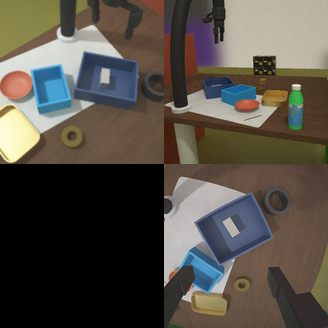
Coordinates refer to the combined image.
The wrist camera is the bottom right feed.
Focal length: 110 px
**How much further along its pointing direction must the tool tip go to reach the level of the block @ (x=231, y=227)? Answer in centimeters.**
Around 25.5 centimeters to go.

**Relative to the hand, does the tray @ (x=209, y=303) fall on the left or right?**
It's left for the tray @ (x=209, y=303).

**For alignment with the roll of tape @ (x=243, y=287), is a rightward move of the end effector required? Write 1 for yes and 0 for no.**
1

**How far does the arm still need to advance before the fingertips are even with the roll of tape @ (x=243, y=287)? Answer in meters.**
About 0.267 meters along the axis.

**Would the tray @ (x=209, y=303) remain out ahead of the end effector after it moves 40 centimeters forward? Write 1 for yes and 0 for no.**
0

